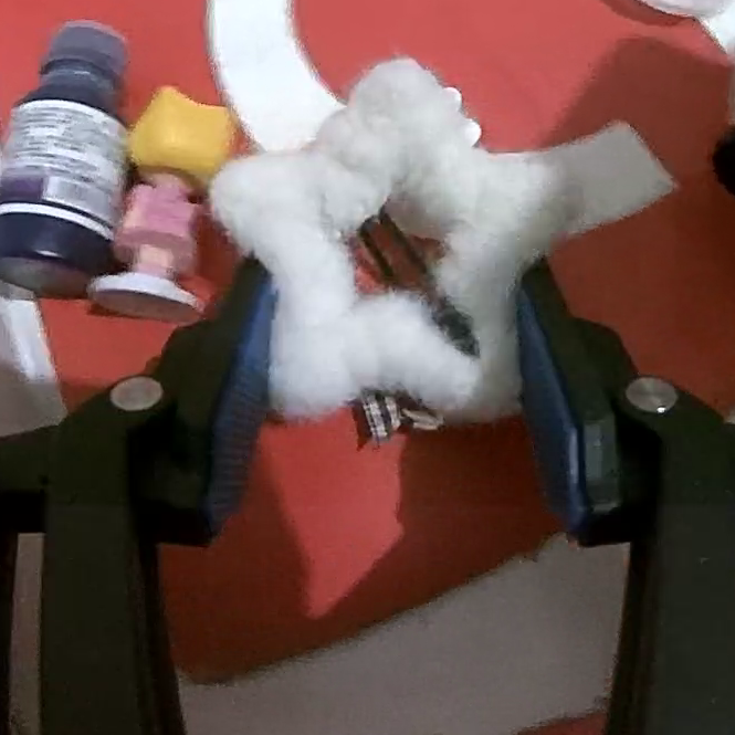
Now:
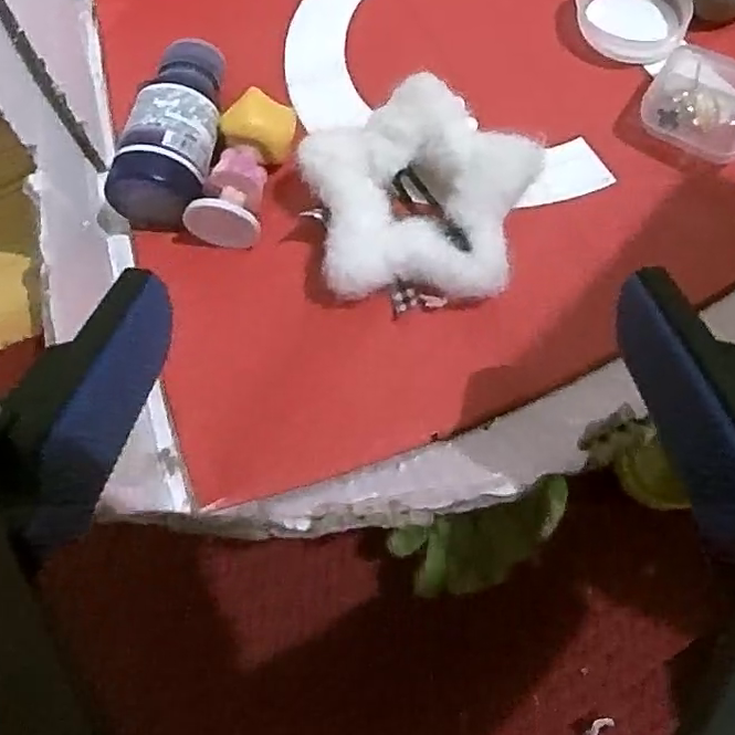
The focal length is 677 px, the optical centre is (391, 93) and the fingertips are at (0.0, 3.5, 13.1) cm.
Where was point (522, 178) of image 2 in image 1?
[546, 224]
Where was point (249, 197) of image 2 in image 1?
[176, 256]
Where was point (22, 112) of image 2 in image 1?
out of view
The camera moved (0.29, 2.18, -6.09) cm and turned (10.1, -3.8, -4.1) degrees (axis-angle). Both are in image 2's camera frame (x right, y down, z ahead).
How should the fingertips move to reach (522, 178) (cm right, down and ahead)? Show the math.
Match in image 1: (546, 224)
Lens distortion: small
Corrected for the turn = (546, 224) rotated by (-10.1, 3.8, 4.1) degrees = (589, 371)
Shift in y = 371 - 178 = 193 px
Pixels from centre = 371 - 93 = 278 px
Depth = (focal length * move down - pixels from centre * move ahead) / shift = (677 * 2.18 - 278 * (-6.09)) / 193 = (1475.86 - (-1693.02)) / 193 = 3168.88 / 193 = 16.4 cm
Right of the camera = (x - centre x) * depth / focal length = (522 - 391) * 16.4 / 677 = 3.2 cm
Down from the camera = (y - centre y) * depth / focal length = (178 - 93) * 16.4 / 677 = 2.1 cm
Offset = (right, down, depth) - fingertips = (3.2, 2.1, 16.4) - (0.0, 3.5, 13.1) = (3.2, -1.4, 3.3) cm
Is that point where the fingertips would close? no
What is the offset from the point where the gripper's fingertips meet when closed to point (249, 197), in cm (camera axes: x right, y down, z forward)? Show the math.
Match in image 1: (176, 256)
Lens distortion: noticeable, but triangulation still works here
Corrected for the turn = (176, 256) rotated by (-10.1, 3.8, 4.1) degrees = (198, 369)
Shift in y = 369 - 197 = 172 px
Pixels from centre = 369 - 93 = 276 px
Depth = (focal length * move down - pixels from centre * move ahead) / shift = (677 * 2.18 - 276 * (-6.09)) / 172 = (1475.86 - (-1680.84)) / 172 = 3156.7 / 172 = 18.4 cm
Right of the camera ≈ -4.0 cm
Down from the camera ≈ 2.9 cm
Offset = (right, down, depth) - fingertips = (-4.0, 2.9, 18.4) - (0.0, 3.5, 13.1) = (-4.0, -0.6, 5.3) cm
Is that point where the fingertips would close? no
